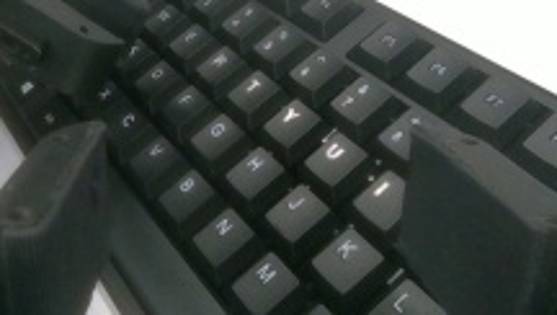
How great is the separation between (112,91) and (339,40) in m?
0.083

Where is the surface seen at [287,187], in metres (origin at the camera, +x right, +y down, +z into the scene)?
(0.002, 0.008, 0.164)

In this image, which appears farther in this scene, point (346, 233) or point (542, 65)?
point (542, 65)

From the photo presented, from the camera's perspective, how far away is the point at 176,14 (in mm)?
212

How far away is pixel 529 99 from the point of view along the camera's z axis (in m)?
0.158

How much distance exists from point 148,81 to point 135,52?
0.018 m

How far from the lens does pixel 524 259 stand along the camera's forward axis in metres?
0.073

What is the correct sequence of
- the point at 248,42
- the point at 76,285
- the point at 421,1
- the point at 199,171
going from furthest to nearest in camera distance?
the point at 421,1 → the point at 248,42 → the point at 199,171 → the point at 76,285

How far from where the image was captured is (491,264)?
80 millimetres

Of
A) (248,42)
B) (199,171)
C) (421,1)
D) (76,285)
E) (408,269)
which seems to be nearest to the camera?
(76,285)

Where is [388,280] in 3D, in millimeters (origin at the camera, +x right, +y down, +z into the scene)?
(26, 29, 142)

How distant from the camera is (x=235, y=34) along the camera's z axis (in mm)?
198

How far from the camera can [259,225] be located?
0.526 feet

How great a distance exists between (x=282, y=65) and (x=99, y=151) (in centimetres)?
10.5

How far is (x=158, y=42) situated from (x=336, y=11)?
2.65 inches

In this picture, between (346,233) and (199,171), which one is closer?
(346,233)

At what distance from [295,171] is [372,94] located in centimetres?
3.2

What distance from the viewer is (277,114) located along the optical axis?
17.4 centimetres

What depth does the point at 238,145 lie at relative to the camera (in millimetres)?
172

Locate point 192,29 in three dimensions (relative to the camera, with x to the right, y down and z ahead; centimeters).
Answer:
(-3.2, -4.8, 20.4)

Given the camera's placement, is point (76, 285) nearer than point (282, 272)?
Yes

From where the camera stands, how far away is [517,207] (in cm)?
7.5

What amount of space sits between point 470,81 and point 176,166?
0.090 meters
